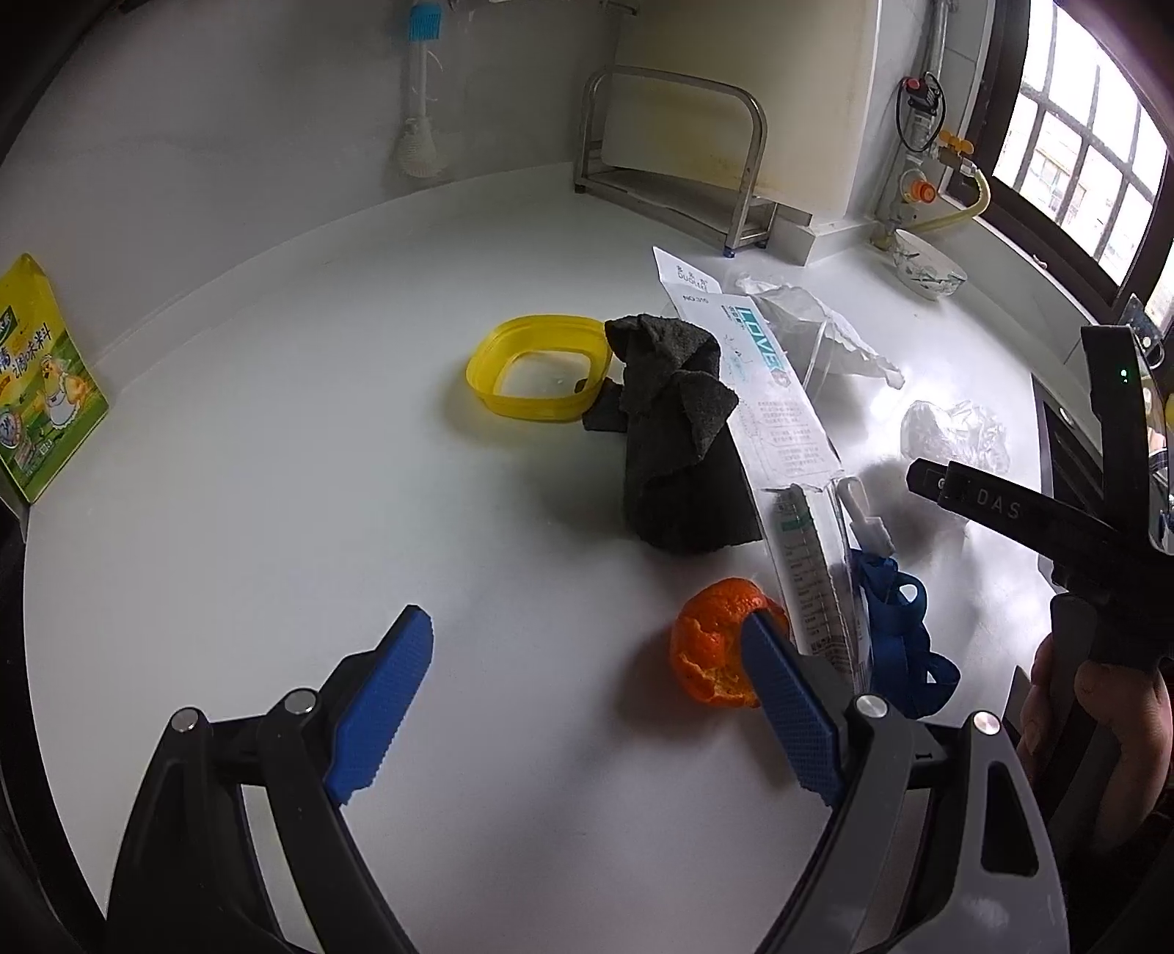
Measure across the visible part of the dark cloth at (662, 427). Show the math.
Actual span ≈ 9.8 cm
Endpoints: (645, 314), (683, 555)
Span in pixels = √((683 − 645)² + (555 − 314)²) = 244 px
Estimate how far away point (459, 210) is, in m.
0.38
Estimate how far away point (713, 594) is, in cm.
14.5
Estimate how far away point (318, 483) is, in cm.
18.9
